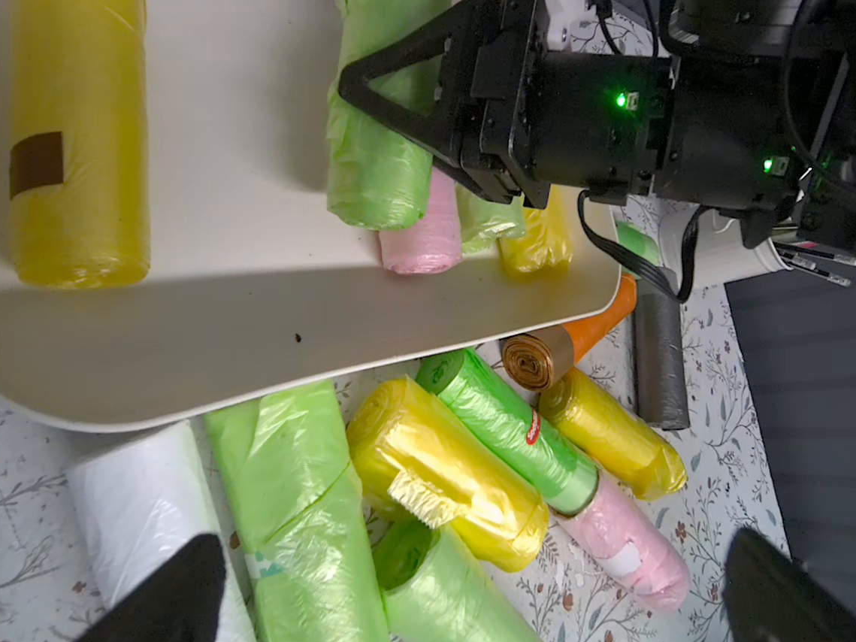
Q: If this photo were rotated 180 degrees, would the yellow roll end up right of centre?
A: yes
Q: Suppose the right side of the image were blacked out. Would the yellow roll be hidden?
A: no
